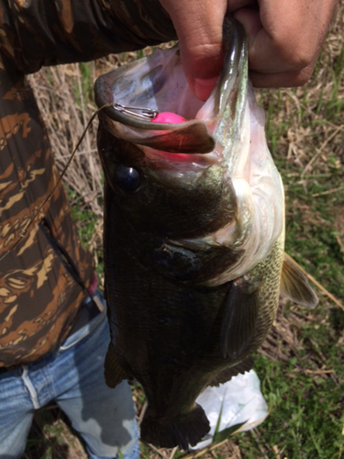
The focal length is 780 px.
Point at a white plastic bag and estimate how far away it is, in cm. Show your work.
Pixel: (234, 405)
Endpoints: (193, 448), (260, 388)
Size in the image = √((260 - 193)² + (448 - 388)²) = 90 px
Physical size ≈ 20.0 cm
Depth = focal length · physical size / size in the image = 780 · 20.0 / 90 = 173.3 cm
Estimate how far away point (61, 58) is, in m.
1.094
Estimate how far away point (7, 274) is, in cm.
113.4
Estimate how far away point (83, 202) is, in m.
2.038
